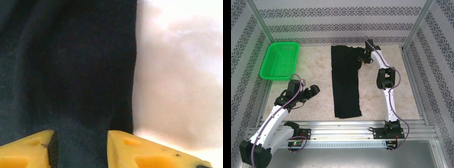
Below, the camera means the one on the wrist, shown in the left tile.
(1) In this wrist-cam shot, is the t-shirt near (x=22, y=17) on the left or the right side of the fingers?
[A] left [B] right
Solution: A
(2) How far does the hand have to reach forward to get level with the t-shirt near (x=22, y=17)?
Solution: 2.3 cm
